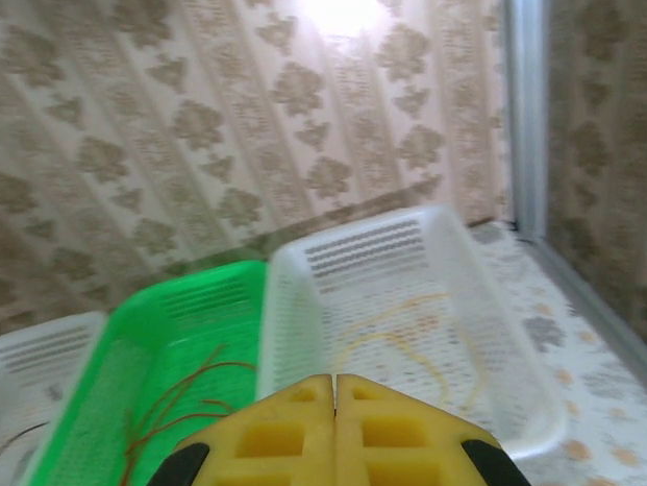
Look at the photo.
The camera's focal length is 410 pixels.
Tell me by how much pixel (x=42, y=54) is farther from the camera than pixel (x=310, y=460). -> 0.410 m
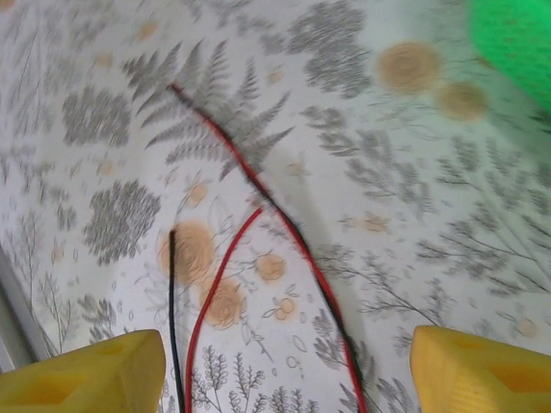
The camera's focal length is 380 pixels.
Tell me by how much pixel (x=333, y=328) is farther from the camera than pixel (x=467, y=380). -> 0.153 m
